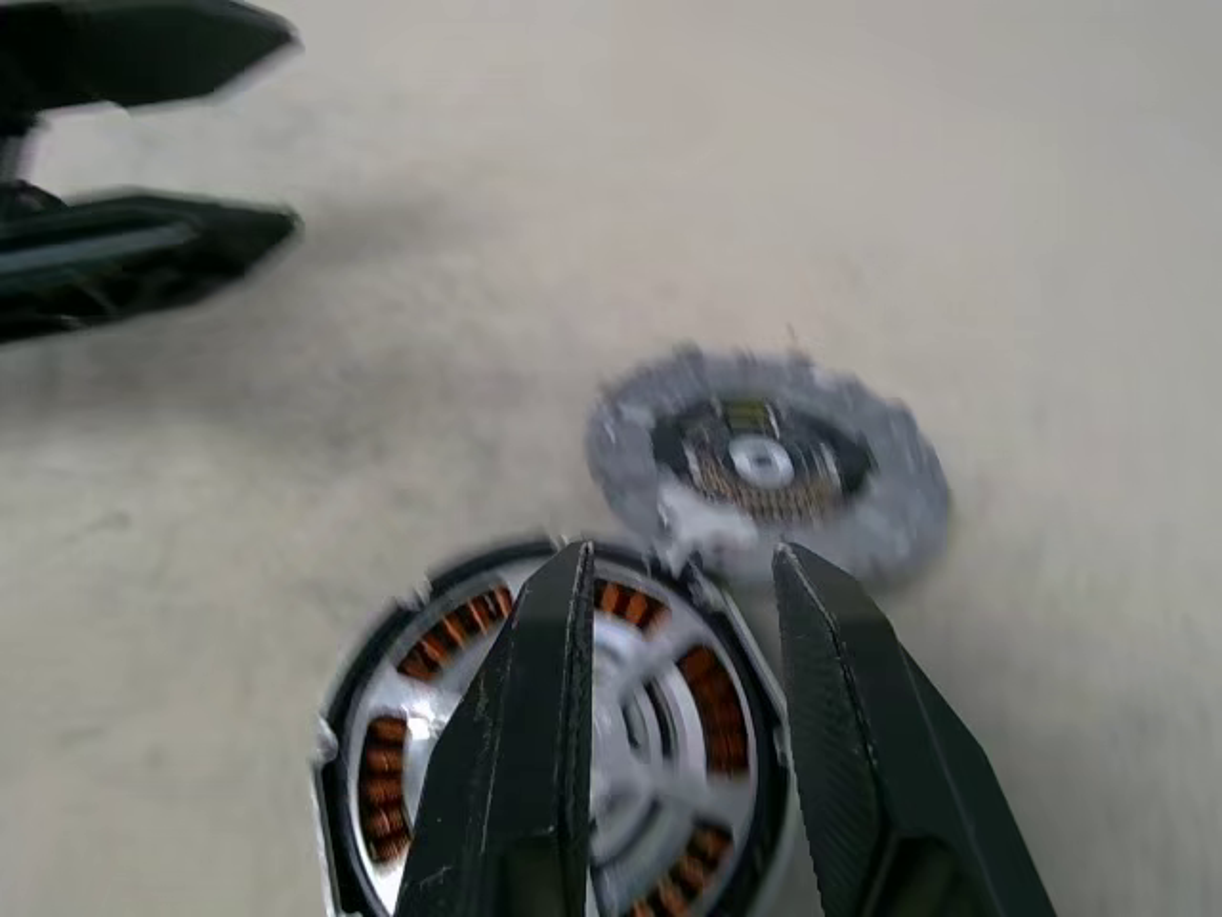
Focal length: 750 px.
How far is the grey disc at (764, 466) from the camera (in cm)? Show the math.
Real span ~ 8.6 cm
Edges: (589, 457), (944, 477)
Span in pixels = sqrt((944 - 589)**2 + (477 - 457)**2) = 356 px
Distance from the camera = focal length * real span / span in pixels = 750 * 8.6 / 356 = 18.1 cm
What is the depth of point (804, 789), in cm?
8.4
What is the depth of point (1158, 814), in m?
0.139
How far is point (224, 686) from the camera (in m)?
0.160
